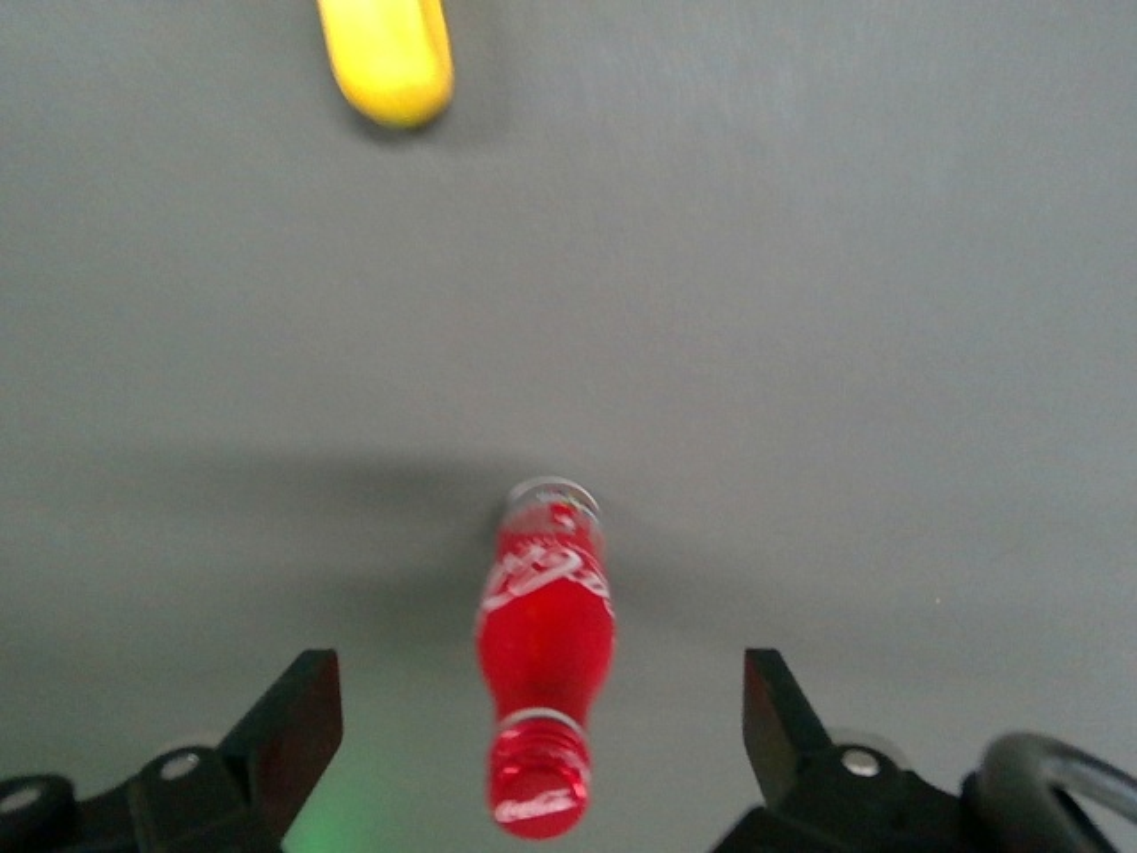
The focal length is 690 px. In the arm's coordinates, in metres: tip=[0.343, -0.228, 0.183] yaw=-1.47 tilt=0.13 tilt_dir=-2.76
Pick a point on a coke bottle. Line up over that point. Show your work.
Coke bottle: pixel (548, 649)
Spot straight below the gripper: (544, 441)
Error right in the image: about 0.003 m
Error up in the image: about -0.022 m
Image right, in the arm's axes = (cos(yaw), sin(yaw)) = (cos(-1.47), sin(-1.47)) = (0.101, -0.995)
Image up, in the arm's axes = (-sin(yaw), cos(yaw)) = (0.995, 0.101)
Move = error right * image right + error up * image up = 0.003 * (0.101, -0.995) + (-0.022) * (0.995, 0.101) = (-0.022, -0.005) m
New position = tip + move = (0.343, -0.228) + (-0.022, -0.005) = (0.321, -0.233) m
Length of the move = sqrt((-0.022)^2 + (-0.005)^2) = 0.023 m
Lined up before moving (within 0.02 m)? 0.023 >= 0.02, so no
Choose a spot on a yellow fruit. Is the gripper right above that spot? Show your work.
Yellow fruit: pixel (388, 59)
Spot straight below the gripper: (544, 441)
Error right in the image: about -0.053 m
Error up in the image: about 0.163 m
Image right, in the arm's axes = (cos(yaw), sin(yaw)) = (cos(-1.47), sin(-1.47)) = (0.101, -0.995)
Image up, in the arm's axes = (-sin(yaw), cos(yaw)) = (0.995, 0.101)
Move = error right * image right + error up * image up = -0.053 * (0.101, -0.995) + 0.163 * (0.995, 0.101) = (0.157, 0.069) m
New position = tip + move = (0.343, -0.228) + (0.157, 0.069) = (0.500, -0.159) m
Length of the move = sqrt(0.157^2 + 0.069^2) = 0.171 m
Lined up (within 0.02 m)? 0.171 >= 0.02, so no
